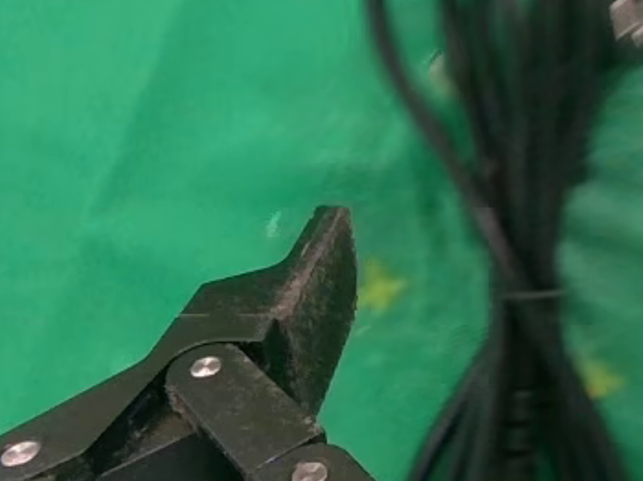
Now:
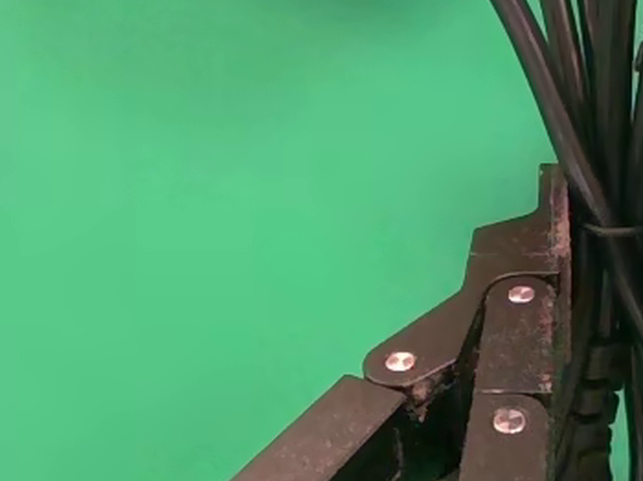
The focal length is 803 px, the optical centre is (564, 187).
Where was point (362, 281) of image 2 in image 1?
out of view
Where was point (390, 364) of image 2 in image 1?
on the gripper
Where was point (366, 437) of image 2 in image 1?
on the gripper
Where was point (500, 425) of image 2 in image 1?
on the gripper
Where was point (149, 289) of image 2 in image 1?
out of view
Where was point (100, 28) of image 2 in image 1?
out of view
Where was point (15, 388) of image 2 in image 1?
out of view
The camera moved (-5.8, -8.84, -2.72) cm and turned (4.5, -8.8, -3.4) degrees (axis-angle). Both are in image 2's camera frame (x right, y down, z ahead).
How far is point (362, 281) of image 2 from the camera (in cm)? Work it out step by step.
Match in image 1: out of view, so can't triangulate
Depth: about 28.5 cm
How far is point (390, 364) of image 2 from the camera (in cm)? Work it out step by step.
Match in image 1: it moves with the camera, so can't triangulate
Depth: about 10.8 cm
